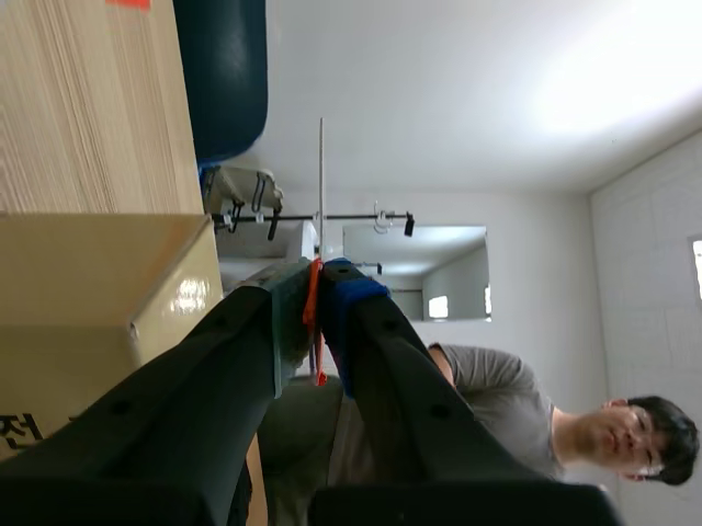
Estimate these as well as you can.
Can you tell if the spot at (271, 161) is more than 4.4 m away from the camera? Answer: No.
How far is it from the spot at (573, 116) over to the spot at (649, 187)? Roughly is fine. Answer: Approx. 0.7 m.
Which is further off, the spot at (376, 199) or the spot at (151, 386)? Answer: The spot at (376, 199).
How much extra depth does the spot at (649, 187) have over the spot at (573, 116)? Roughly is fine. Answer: Approx. 0.4 m.
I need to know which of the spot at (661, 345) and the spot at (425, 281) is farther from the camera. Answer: The spot at (425, 281).
